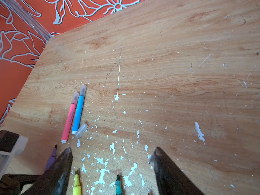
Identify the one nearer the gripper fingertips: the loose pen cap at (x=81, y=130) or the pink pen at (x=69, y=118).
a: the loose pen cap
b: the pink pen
a: the loose pen cap

